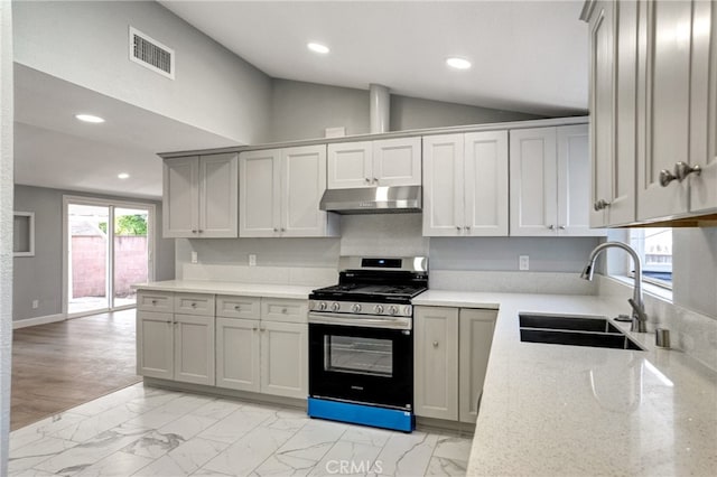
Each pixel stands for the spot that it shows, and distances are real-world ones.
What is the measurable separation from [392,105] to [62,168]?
505cm

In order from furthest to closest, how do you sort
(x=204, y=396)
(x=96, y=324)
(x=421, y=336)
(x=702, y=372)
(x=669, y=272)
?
(x=96, y=324) → (x=204, y=396) → (x=421, y=336) → (x=669, y=272) → (x=702, y=372)

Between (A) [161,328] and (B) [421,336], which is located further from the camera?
(A) [161,328]

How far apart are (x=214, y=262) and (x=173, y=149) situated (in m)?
1.14

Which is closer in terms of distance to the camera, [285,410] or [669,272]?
[669,272]

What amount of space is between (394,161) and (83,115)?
85.7 inches

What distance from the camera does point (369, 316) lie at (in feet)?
9.66

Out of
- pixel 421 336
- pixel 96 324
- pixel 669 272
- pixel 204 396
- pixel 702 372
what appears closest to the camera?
pixel 702 372

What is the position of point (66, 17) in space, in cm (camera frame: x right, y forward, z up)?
(-151, 217, 115)

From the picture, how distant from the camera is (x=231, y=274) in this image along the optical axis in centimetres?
411

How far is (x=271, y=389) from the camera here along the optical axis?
3291mm

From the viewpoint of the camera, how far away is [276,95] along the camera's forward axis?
4.03 metres

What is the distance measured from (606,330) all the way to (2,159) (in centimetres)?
279

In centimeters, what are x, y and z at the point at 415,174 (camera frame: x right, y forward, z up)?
(44, 323, 50)

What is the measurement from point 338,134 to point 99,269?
637cm

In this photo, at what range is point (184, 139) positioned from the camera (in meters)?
3.44

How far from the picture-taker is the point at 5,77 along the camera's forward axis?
1620mm

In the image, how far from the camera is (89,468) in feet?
8.07

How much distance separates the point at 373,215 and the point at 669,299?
7.49ft

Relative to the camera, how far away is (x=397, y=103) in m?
3.61

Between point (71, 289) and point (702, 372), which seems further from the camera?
point (71, 289)

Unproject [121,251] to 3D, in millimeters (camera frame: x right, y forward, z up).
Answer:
(-4580, 8094, -249)

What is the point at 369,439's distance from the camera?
9.17ft
